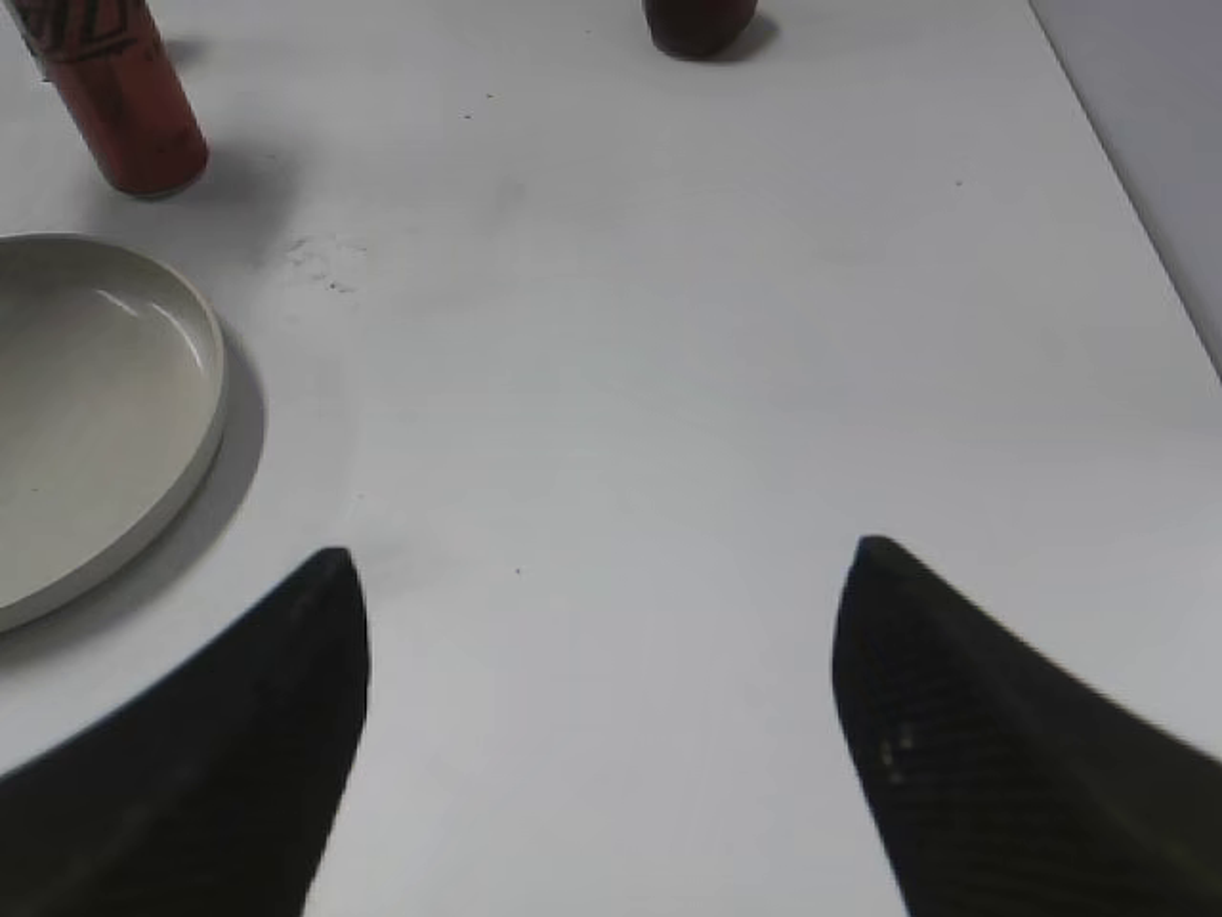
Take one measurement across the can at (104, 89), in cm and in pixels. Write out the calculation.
Actual span ≈ 5.9 cm
Endpoints: (67, 109), (167, 56)
Span in pixels = √((167 − 67)² + (109 − 56)²) = 113 px
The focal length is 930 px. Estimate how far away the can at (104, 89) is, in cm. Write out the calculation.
Distance = focal length × actual span / span in pixels = 930 × 5.9 / 113 = 48.6 cm
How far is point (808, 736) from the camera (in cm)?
33.8
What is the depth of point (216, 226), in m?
0.522
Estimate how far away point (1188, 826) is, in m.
0.064
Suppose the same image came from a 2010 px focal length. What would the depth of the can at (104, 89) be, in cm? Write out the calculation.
Distance = focal length × actual span / span in pixels = 2010 × 5.9 / 113 = 104.9 cm
